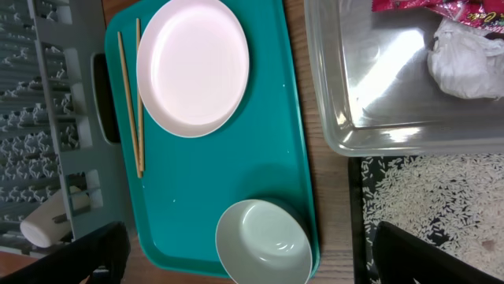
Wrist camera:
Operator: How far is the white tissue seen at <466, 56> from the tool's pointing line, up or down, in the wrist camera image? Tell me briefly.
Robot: Approximately 48 mm up.
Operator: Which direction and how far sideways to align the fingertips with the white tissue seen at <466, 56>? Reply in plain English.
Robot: 175 mm to the right to line up with the white tissue seen at <466, 56>.
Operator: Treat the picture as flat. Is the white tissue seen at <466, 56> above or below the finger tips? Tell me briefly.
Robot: The white tissue seen at <466, 56> appears above the finger tips in the picture.
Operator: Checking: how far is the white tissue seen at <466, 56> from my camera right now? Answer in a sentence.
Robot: It's roughly 205 mm from the lens.
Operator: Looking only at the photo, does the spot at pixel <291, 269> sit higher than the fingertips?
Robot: No.
